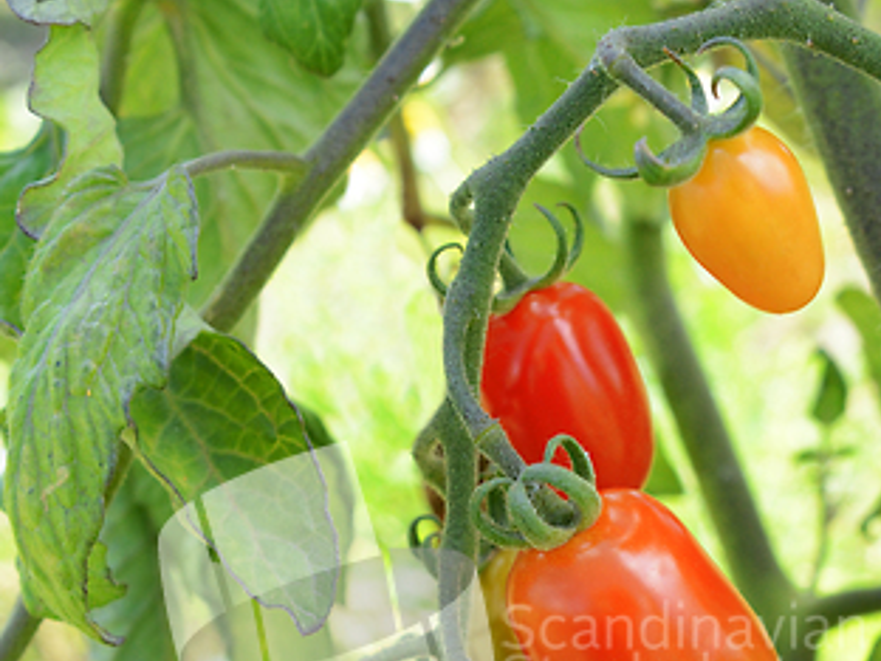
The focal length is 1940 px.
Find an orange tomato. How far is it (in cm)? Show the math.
Pixel: (752, 221)
Endpoints: (715, 142), (794, 309)
Size in pixels = √((794 − 715)² + (309 − 142)²) = 185 px
Real size ≈ 2.2 cm
Distance from the camera = focal length × real size ÷ size in pixels = 1940 × 2.2 ÷ 185 = 23.1 cm
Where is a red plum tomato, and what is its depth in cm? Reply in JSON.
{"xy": [650, 656], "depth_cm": 24.0}
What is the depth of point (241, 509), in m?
0.24
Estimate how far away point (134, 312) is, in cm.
23.4
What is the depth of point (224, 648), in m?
0.31
